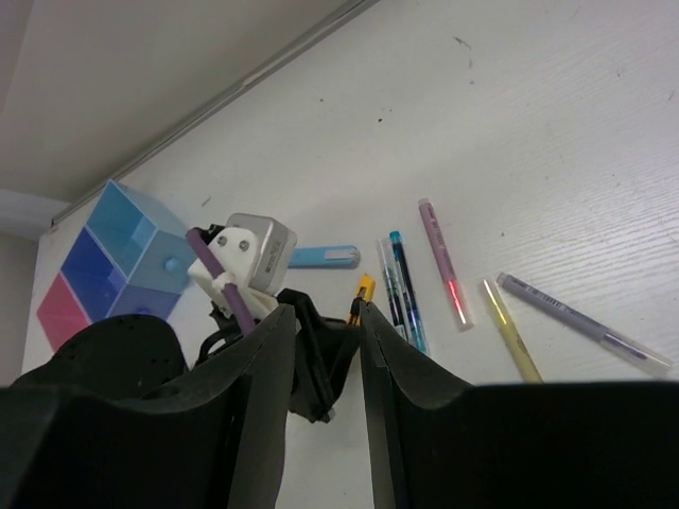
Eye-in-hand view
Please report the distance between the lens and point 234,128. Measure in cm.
Its depth is about 56.8 cm.

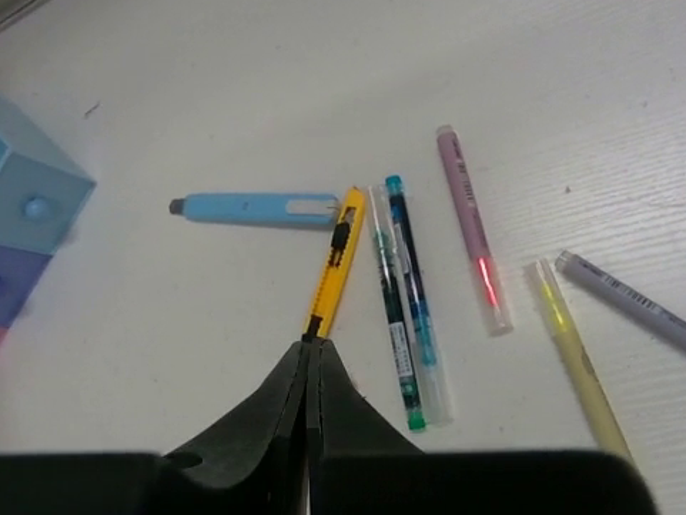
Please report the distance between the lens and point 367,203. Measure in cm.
Its depth is about 34.3 cm.

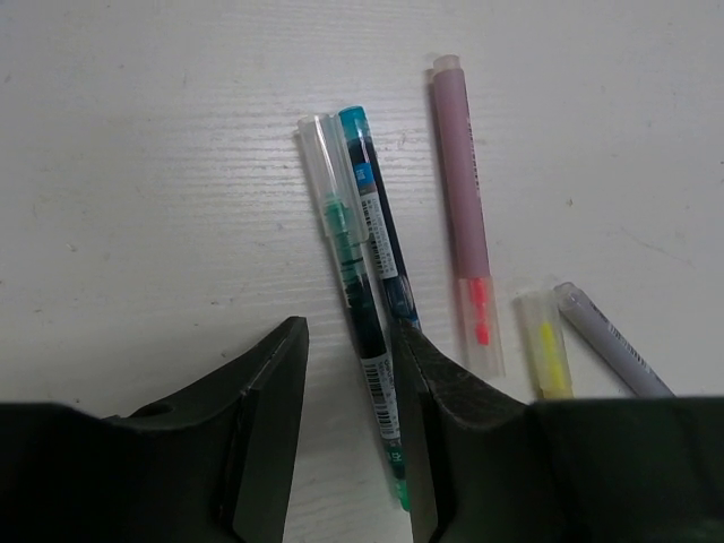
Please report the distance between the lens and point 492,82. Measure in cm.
Its depth is about 17.2 cm.

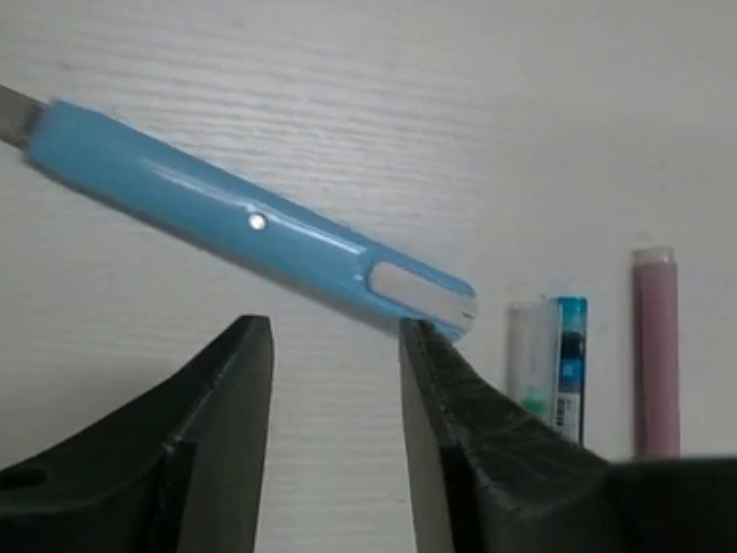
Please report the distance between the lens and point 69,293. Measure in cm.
Its depth is about 18.6 cm.

